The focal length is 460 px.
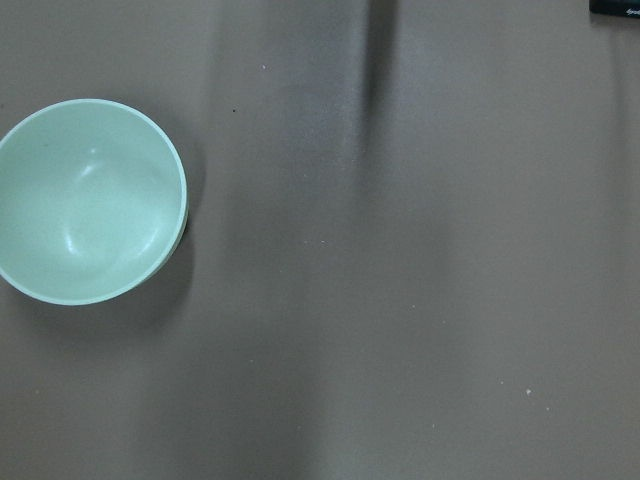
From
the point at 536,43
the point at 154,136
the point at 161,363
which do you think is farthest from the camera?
the point at 536,43

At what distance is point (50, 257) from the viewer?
1.091 feet

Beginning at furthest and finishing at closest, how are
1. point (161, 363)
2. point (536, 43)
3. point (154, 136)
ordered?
point (536, 43), point (161, 363), point (154, 136)

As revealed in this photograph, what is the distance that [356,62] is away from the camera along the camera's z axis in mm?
375

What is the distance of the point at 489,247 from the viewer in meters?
0.351

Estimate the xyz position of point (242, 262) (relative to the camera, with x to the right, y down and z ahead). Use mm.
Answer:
(-59, 18, 349)

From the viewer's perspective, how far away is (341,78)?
0.373m

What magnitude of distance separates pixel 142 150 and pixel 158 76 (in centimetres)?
7.5

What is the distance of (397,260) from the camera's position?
13.74 inches

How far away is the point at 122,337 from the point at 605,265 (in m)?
0.364

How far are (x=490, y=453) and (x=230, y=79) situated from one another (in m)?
0.343

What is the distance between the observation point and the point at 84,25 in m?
0.379

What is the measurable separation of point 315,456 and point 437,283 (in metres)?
0.152

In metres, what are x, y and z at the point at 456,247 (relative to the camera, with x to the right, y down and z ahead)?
(0.103, 0.007, 0.351)

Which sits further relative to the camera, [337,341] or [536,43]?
[536,43]

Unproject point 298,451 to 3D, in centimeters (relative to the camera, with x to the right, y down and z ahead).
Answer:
(-1.6, 15.1, 32.7)

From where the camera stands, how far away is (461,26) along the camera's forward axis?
1.248 feet

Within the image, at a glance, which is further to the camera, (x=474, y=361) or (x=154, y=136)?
(x=474, y=361)

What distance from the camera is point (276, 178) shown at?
0.359m

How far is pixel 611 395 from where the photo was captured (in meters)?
0.333

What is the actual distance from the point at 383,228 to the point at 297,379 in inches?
5.07

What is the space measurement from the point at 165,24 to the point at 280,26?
0.095 metres
